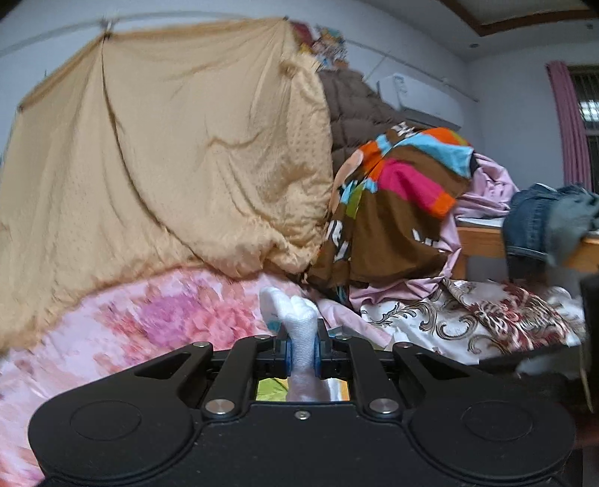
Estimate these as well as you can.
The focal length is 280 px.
* **the tan quilt @ x=169, y=150 rearward offset from the pink floral bed sheet @ x=169, y=318:** 276 millimetres
* **more remote of the white knitted sock-like cloth @ x=296, y=315 and the white-and-gold patterned fabric @ x=468, y=318:** the white-and-gold patterned fabric
* **distance camera to the brown multicoloured cloth @ x=397, y=195:** 538 millimetres
* **front-most of the point at x=338, y=284, the point at x=291, y=429:** the point at x=291, y=429
* **closer: the point at x=297, y=212 or the point at x=382, y=265:** the point at x=382, y=265
